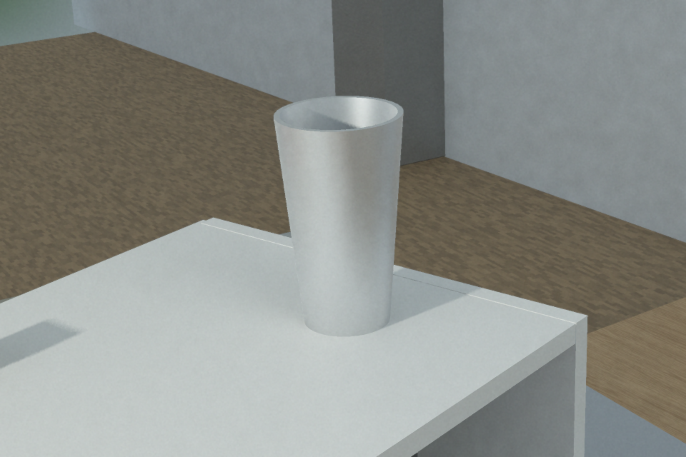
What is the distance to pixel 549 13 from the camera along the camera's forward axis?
11.463 ft

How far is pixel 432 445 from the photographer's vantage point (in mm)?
831

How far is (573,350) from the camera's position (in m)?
0.744

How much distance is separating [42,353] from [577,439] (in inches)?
11.45

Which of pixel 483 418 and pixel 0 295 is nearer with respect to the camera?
pixel 483 418

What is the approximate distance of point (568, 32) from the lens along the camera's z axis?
345.3cm

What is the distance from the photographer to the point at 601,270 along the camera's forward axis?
3151mm

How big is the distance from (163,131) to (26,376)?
12.074 feet

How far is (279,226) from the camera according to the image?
11.506 feet

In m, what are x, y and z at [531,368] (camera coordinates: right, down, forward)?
(0.095, 0.071, 0.710)

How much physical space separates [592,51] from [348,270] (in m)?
2.787

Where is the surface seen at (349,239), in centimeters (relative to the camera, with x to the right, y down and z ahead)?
(0.3, 0.6, 70.9)

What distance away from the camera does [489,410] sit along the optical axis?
2.605ft

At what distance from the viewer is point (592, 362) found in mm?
1691

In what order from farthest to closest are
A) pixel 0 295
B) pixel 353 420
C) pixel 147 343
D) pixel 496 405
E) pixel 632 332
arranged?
pixel 0 295, pixel 632 332, pixel 496 405, pixel 147 343, pixel 353 420

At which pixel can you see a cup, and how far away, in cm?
(342,207), 70.1 cm

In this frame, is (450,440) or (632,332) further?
(632,332)

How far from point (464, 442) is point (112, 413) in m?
0.237
